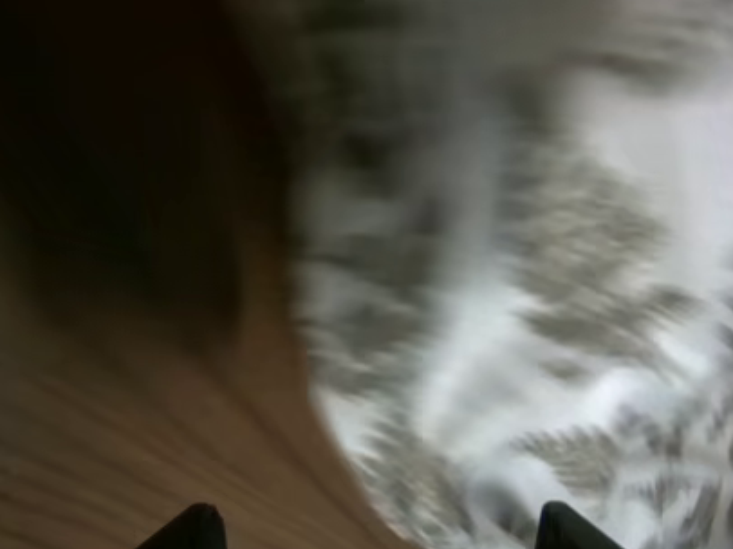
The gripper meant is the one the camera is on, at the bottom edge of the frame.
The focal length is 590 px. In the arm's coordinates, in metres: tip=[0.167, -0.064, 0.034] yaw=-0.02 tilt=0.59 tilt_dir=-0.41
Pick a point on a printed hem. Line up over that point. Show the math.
Printed hem: pixel (423, 511)
Going straight down, the gripper lands at: (249, 359)
Offset right in the image: about 0.032 m
Offset up in the image: about -0.048 m
Image right, in the arm's axes = (cos(yaw), sin(yaw)) = (cos(-0.02), sin(-0.02)) = (1.000, -0.020)
Image up, in the arm's axes = (-sin(yaw), cos(yaw)) = (0.020, 1.000)
Move = offset right * image right + offset up * image up = 0.032 * (1.000, -0.020) + (-0.048) * (0.020, 1.000) = (0.031, -0.049) m
Goal = tip + move = (0.167, -0.064) + (0.031, -0.049) = (0.198, -0.113) m
Length of the move = sqrt(0.031^2 + (-0.049)^2) = 0.058 m
Lined up to begin with (within 0.02 m)? 0.058 >= 0.02, so no
